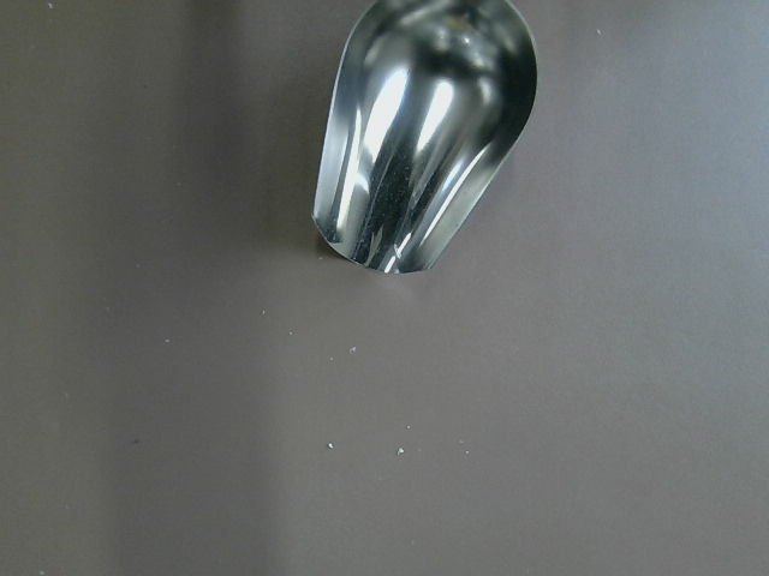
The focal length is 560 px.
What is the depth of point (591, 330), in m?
0.32
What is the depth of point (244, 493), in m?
0.31
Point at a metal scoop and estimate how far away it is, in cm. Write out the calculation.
Pixel: (436, 87)
Edge pixels: (331, 113), (508, 148)
Size in the image = √((508 - 331)² + (148 - 113)²) = 180 px
True size ≈ 9.1 cm
Depth = focal length · true size / size in the image = 560 · 9.1 / 180 = 28.3 cm
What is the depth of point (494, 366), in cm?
31.5
